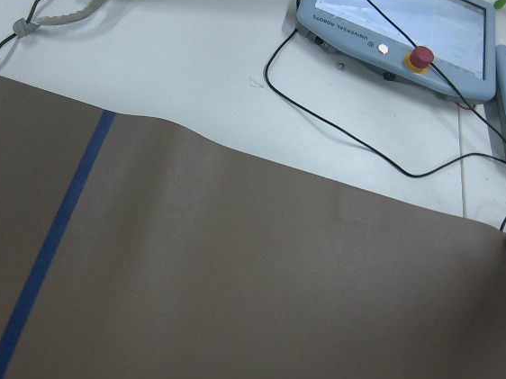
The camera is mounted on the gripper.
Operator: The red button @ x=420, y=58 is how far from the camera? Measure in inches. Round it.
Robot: 21
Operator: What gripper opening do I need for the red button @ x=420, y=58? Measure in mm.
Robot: 28
